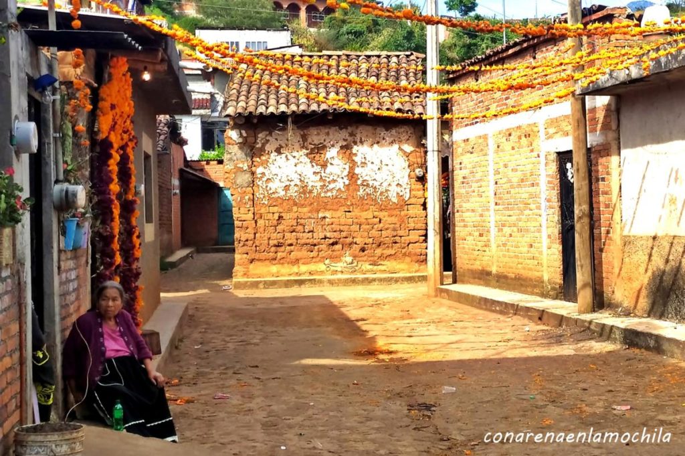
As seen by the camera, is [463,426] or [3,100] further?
[463,426]

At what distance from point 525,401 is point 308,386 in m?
2.08

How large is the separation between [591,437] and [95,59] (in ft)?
17.4

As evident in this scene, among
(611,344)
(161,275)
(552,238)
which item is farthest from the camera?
(161,275)

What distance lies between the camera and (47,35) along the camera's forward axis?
529 centimetres

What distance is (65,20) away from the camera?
6789 millimetres

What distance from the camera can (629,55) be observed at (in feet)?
31.2

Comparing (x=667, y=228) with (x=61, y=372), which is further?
(x=667, y=228)

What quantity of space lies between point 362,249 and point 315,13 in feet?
172

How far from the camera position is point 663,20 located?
1030 cm

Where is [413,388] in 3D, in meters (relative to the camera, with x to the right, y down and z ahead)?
(0.65, 1.47, 7.75)

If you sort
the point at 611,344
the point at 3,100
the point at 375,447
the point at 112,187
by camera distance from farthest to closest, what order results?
the point at 611,344, the point at 112,187, the point at 375,447, the point at 3,100

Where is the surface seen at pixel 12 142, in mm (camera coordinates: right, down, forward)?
(-1800, -467, 4609)

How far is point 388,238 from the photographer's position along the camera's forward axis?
1791 centimetres

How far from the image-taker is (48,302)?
5570mm

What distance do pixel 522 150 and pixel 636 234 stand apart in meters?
3.22

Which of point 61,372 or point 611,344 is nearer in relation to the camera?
point 61,372

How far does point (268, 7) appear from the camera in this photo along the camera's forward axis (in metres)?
67.4

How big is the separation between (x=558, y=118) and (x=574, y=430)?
23.3ft

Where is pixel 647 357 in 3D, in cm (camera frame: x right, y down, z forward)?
(319, 135, 886)

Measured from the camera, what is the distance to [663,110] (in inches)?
392

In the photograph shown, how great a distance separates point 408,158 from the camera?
18047mm

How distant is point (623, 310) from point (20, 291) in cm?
810
